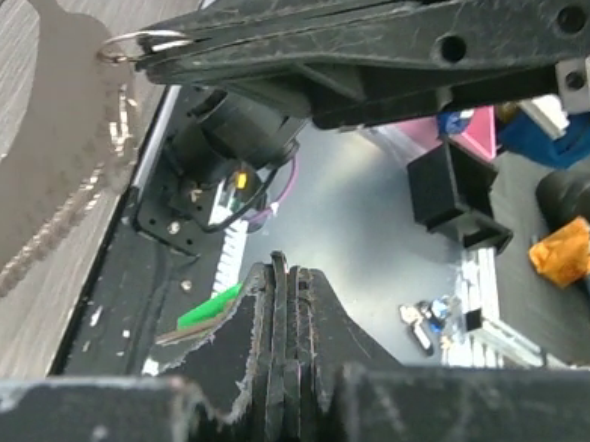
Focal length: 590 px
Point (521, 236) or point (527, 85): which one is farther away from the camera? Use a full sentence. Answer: Between point (521, 236) and point (527, 85), the one lying at greater depth is point (521, 236).
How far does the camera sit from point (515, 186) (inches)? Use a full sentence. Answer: Point (515, 186) lies at roughly 128.5 in from the camera.
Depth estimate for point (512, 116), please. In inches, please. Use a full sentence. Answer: Seen from the camera, point (512, 116) lies at a depth of 63.6 in.
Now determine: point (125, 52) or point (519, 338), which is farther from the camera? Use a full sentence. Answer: Of the pair point (125, 52) and point (519, 338), the one farther out is point (519, 338).
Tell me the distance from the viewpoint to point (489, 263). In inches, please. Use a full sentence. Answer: The distance from the camera to point (489, 263) is 37.1 in.
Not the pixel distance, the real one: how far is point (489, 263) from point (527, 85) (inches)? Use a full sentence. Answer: A straight line from point (489, 263) to point (527, 85) would be 31.5 in long.
